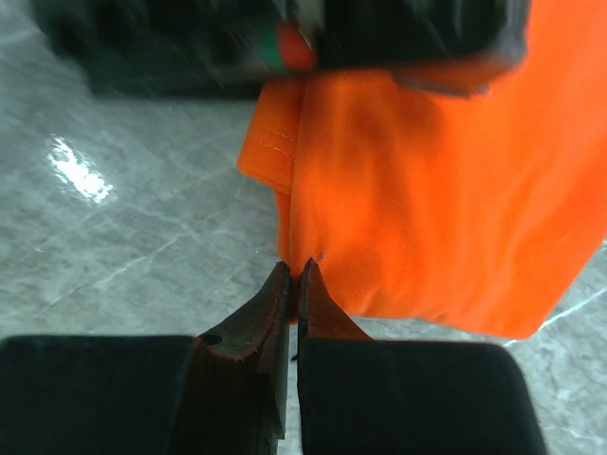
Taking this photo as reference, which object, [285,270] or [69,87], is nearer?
[285,270]

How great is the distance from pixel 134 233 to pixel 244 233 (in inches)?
2.03

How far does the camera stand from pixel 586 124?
188mm

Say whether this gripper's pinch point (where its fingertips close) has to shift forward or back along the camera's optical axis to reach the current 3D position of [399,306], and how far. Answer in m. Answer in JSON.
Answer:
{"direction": "forward", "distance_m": 0.029}

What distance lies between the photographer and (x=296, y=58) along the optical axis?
6.3cm

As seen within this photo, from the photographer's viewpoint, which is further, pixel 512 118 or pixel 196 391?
pixel 512 118

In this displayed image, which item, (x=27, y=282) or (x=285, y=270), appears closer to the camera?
(x=285, y=270)

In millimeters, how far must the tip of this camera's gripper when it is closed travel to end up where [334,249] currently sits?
18

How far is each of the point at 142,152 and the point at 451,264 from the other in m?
0.15

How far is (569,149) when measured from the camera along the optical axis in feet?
0.62

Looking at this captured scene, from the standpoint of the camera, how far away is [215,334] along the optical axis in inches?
3.15

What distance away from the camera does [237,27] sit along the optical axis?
62mm

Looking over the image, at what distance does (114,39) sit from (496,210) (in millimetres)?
173

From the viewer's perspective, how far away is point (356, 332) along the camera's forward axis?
81 millimetres

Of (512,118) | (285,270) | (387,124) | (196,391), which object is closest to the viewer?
(196,391)

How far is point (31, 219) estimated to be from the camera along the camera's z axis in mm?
163

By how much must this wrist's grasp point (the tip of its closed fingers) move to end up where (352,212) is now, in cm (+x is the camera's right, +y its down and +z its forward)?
(2.2, -2.4, 0.6)

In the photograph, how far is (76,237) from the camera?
0.17 metres

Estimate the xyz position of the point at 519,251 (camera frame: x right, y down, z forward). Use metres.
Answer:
(0.113, 0.014, 0.201)

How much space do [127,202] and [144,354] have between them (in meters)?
0.16

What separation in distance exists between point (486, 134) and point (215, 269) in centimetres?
14.5

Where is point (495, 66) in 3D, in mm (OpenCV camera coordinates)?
(28, -24, 56)

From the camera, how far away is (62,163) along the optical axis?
0.528 feet

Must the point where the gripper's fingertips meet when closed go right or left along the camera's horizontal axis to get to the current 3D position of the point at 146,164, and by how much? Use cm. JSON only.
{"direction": "left", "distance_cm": 7.0}

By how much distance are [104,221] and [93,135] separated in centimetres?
3.9

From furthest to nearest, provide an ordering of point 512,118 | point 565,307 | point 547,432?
point 547,432 > point 565,307 > point 512,118

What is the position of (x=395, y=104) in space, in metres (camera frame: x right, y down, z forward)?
(0.036, -0.051, 0.155)
